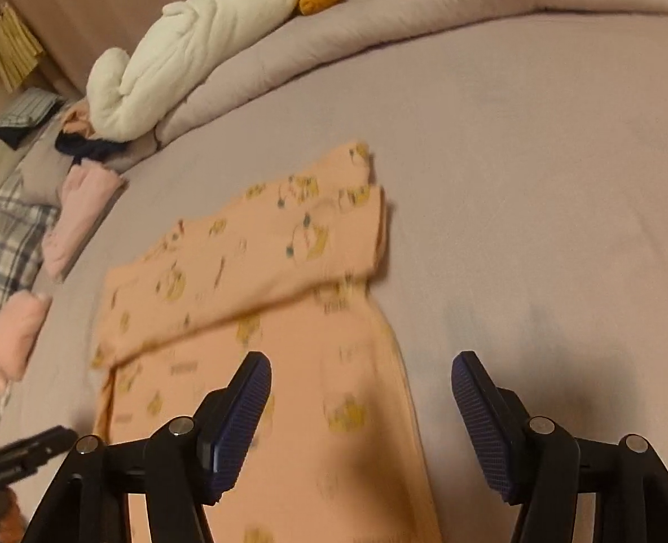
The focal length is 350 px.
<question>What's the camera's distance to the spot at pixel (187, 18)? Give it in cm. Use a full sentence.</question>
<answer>The camera's distance to the spot at pixel (187, 18) comes out to 49.9 centimetres.</answer>
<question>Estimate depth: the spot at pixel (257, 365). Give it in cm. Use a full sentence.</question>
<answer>From the lens, the spot at pixel (257, 365) is about 10.4 centimetres away.</answer>
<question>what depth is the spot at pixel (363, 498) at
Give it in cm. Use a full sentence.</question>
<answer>The spot at pixel (363, 498) has a depth from the camera of 16.2 centimetres.</answer>
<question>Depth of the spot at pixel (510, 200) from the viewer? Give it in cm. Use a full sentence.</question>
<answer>From the lens, the spot at pixel (510, 200) is about 22.5 centimetres away.</answer>
